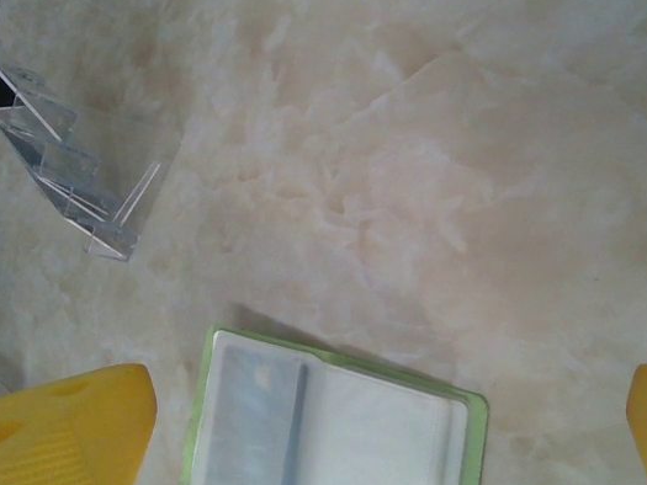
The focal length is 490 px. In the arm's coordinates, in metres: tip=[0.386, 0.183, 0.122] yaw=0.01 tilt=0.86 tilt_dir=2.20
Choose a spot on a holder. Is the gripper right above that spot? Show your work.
Holder: at (335, 425)
Going straight down, the gripper lands at: (553, 352)
Gap right in the picture ≈ -0.096 m
Gap up in the picture ≈ -0.035 m
Picture right, in the arm's axes = (cos(yaw), sin(yaw)) = (cos(0.01), sin(0.01)) = (1.000, 0.010)
Picture up, in the arm's axes = (-sin(yaw), cos(yaw)) = (-0.010, 1.000)
Move = gap right × picture right + gap up × picture up = -0.096 × (1.000, 0.010) + (-0.035) × (-0.010, 1.000) = (-0.096, -0.036) m
New position = tip + move = (0.386, 0.183) + (-0.096, -0.036) = (0.290, 0.147) m
Distance to move = √((-0.096)² + (-0.036)²) = 0.103 m
Lined up (within 0.02 m)? 0.103 ≥ 0.02, so no
